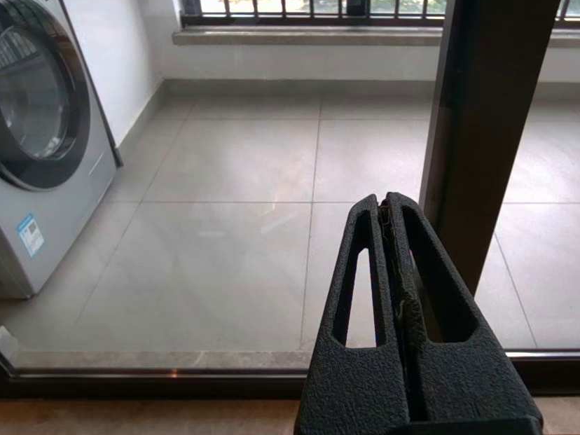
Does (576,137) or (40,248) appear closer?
(40,248)

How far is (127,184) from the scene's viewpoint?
1769mm

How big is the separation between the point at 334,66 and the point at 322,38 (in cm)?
14.5

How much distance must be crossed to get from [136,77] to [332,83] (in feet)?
3.087

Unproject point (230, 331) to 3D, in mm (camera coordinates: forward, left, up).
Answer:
(1267, 161, -314)

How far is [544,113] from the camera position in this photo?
204.4 cm

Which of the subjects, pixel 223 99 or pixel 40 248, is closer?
pixel 40 248

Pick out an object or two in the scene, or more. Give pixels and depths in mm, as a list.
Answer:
- floor track (176, 375): 1048 mm
- dark upright stile (492, 97): 481 mm

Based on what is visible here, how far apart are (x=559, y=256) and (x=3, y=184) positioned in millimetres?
1621

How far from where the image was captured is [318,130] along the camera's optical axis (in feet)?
6.743

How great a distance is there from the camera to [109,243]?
1536mm

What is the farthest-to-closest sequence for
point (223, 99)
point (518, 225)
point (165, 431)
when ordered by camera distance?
point (223, 99) > point (518, 225) > point (165, 431)

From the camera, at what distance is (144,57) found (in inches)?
82.90

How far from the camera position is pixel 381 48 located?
7.328 ft

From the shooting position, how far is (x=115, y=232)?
1574mm

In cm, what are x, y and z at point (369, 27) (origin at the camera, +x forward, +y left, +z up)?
(232.7, -41.6, 98.9)

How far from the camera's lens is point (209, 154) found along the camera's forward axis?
192.2cm

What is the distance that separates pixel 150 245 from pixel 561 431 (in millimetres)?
1265
